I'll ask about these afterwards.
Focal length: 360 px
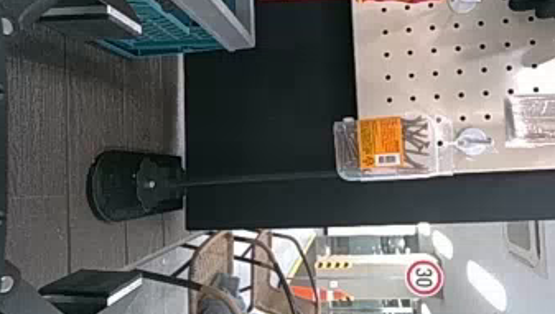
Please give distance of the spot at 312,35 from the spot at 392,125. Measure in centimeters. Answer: ~23.0 cm.
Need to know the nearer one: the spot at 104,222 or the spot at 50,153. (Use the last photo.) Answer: The spot at 50,153.
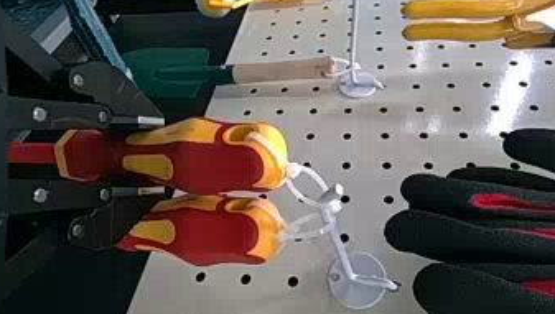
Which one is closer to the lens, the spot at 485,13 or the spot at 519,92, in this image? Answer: The spot at 485,13.
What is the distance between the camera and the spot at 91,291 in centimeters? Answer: ~25.6 cm.
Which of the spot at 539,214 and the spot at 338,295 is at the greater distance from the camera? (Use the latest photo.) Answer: The spot at 338,295.
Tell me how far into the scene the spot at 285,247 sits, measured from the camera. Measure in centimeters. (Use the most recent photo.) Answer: ~22.8 cm.
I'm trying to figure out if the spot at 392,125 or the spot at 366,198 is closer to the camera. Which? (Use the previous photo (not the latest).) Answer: The spot at 392,125.
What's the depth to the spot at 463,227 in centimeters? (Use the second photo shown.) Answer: ~12.5 cm.
